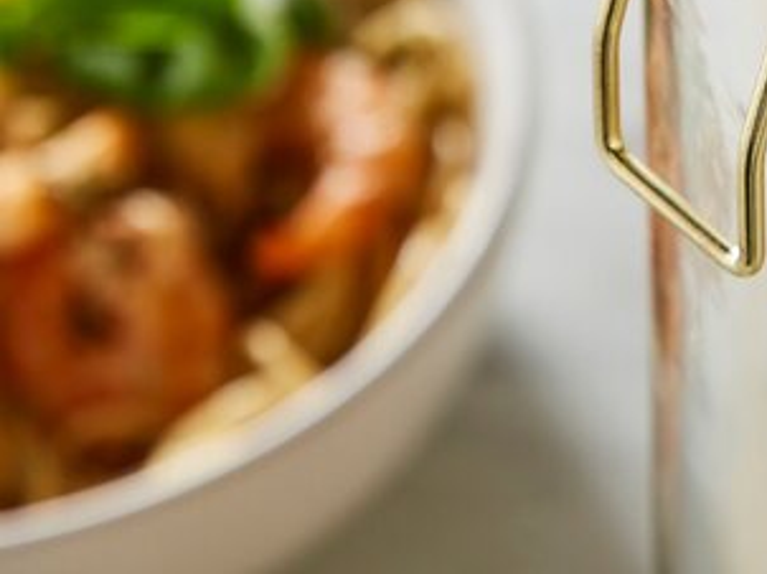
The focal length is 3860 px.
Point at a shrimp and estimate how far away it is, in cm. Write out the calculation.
Location: (346, 166)
Edges: (306, 275), (379, 67)
Size in pixels = sqrt((379 - 306)**2 + (275 - 67)**2) = 220 px
True size ~ 3.2 cm
Depth = focal length * true size / size in pixels = 3860 * 3.2 / 220 = 56.1 cm
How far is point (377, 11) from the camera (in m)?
0.594
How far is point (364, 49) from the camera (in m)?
0.585
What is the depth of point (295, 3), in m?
0.580
